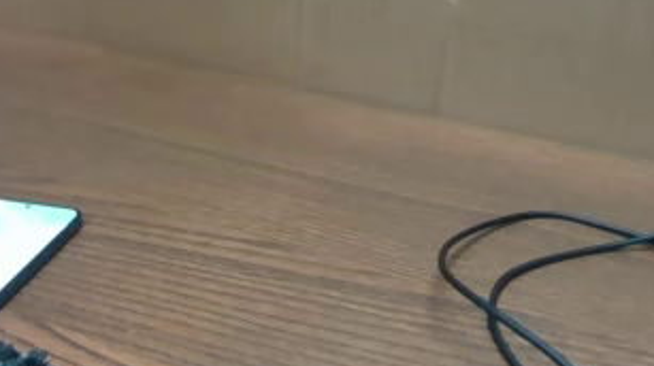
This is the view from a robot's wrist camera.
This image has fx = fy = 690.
Estimate, in the real 3D scene, the distance from pixel column 346, row 177 to pixel column 478, row 222.
Options: 2 cm | 11 cm | 3 cm | 6 cm
-> 11 cm
Is pixel column 143, row 260 farther from the camera than pixel column 512, row 101, or is it the other way around?
Options: pixel column 143, row 260 | pixel column 512, row 101
-> pixel column 512, row 101
Could you estimate how far pixel column 99, row 288 is from the camera?
Options: 61 cm | 41 cm
-> 41 cm
What's the z-distance of pixel column 478, row 222 from the camera?
Options: 29 cm | 49 cm
-> 49 cm
From where this photo was taken, how far away is pixel column 90, row 158?
Options: 26 cm | 117 cm | 55 cm
-> 55 cm
How far is pixel column 512, row 101 from pixel column 446, row 211?
Options: 26 cm | 17 cm
-> 17 cm
